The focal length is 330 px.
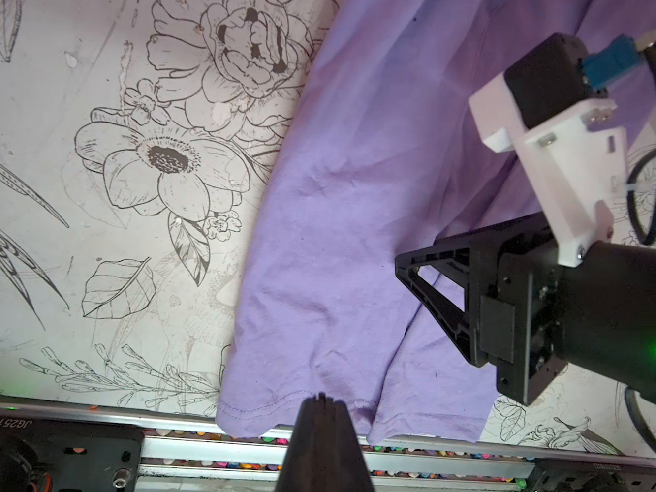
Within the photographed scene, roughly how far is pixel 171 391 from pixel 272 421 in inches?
3.23

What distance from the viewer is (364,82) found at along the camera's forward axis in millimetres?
191

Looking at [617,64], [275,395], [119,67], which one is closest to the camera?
[617,64]

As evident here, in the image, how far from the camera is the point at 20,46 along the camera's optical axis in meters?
0.17

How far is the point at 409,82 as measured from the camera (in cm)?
20.0

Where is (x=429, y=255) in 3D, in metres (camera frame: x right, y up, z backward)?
(0.061, -0.005, -0.201)

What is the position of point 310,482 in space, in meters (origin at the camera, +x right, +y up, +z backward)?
(-0.003, -0.042, -0.065)

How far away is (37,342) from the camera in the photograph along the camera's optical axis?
22.8 cm

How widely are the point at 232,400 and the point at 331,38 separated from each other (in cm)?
24.7

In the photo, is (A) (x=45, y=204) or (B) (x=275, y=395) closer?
(A) (x=45, y=204)

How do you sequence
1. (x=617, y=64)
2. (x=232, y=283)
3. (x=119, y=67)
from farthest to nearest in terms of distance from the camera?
(x=232, y=283) > (x=119, y=67) > (x=617, y=64)

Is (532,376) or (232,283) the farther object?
(232,283)

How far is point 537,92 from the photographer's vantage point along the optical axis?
143 millimetres

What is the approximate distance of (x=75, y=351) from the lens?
0.772ft

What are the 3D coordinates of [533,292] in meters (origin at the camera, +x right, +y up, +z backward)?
(0.088, -0.019, -0.144)

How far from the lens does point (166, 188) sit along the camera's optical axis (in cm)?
20.7

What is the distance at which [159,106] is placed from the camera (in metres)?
0.19

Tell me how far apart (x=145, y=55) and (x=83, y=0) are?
0.115 ft

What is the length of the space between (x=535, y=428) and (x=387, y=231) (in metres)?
0.29

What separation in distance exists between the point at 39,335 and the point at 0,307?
1.10 inches

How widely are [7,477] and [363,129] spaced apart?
0.33 meters

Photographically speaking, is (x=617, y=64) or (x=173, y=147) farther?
(x=173, y=147)

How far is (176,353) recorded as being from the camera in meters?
0.25
